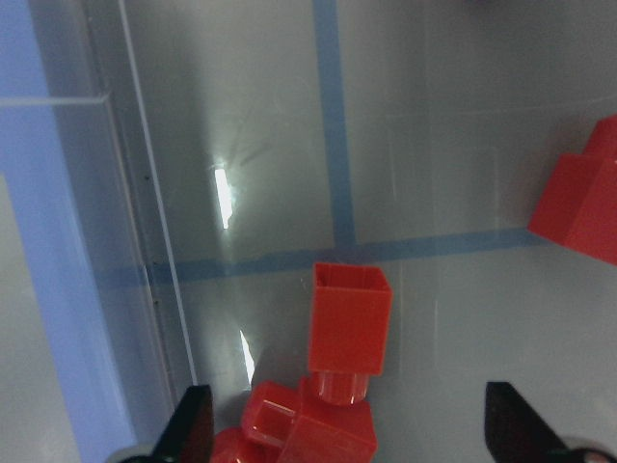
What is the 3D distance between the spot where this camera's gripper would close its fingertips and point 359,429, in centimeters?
4.7

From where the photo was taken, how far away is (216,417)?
22.9cm

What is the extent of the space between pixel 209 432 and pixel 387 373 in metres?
0.110

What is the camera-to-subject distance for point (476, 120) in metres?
0.197

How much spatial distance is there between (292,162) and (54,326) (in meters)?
0.112

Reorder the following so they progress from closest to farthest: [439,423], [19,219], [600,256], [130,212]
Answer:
[19,219]
[600,256]
[130,212]
[439,423]

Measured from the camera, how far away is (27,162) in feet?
0.489

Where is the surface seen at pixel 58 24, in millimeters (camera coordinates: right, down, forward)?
(-98, -81, 172)

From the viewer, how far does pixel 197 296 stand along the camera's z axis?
0.214 m

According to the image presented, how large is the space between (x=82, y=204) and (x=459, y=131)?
16.1 cm

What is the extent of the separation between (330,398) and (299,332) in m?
0.039

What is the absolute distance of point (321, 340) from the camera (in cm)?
17.9

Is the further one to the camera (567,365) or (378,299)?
(567,365)

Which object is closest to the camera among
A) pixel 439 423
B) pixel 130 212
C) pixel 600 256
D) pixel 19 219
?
pixel 19 219

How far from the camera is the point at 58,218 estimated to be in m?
0.162

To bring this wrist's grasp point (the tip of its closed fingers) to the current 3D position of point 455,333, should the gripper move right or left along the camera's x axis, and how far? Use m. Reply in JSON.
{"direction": "right", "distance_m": 0.059}

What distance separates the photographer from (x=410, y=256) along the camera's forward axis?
0.212 meters

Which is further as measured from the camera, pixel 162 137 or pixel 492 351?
pixel 492 351

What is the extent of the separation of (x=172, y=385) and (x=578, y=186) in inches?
8.07

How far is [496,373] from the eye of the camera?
228 millimetres

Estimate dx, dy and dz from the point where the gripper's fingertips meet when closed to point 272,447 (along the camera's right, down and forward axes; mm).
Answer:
(-30, 38, 39)

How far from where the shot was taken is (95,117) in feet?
0.613

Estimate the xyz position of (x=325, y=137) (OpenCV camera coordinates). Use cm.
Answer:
(0.6, -4.2, 19.7)

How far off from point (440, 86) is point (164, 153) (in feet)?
0.406

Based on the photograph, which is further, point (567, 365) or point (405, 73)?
point (567, 365)

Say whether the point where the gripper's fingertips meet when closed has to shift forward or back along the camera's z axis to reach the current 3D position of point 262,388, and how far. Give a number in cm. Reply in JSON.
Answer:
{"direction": "forward", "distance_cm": 4.5}

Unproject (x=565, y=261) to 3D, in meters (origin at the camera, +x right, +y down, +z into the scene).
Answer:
(0.122, 0.014, 0.214)
